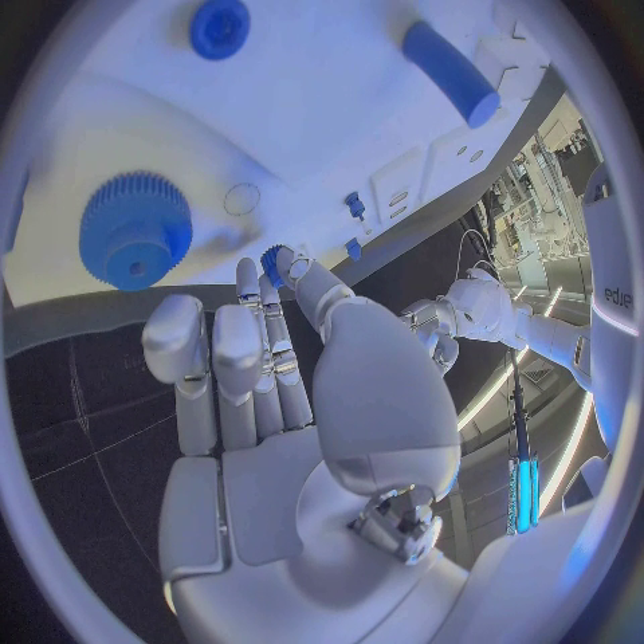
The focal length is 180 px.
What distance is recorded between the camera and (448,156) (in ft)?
0.413

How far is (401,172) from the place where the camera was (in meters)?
0.133

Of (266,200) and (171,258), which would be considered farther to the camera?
(266,200)

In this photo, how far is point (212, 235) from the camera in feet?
0.360

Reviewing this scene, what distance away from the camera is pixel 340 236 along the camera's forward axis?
226mm

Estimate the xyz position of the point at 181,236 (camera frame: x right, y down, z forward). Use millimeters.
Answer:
(-72, -37, 78)

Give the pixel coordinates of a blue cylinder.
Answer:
(450, 70)

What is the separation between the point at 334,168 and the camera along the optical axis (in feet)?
0.360

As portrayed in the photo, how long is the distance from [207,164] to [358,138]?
0.280ft

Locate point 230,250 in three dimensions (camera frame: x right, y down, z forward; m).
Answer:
(-0.071, -0.048, 0.137)

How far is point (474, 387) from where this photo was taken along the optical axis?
1016 millimetres

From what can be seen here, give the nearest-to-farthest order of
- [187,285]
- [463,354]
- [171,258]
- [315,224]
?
[171,258] < [187,285] < [315,224] < [463,354]

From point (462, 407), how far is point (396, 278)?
1069mm

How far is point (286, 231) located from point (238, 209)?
6.0 cm

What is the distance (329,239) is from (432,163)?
0.458 feet

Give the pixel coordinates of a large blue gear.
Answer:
(134, 232)

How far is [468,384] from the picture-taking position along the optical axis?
101.6 centimetres

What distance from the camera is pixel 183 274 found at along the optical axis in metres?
0.125

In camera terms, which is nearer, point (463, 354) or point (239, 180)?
point (239, 180)
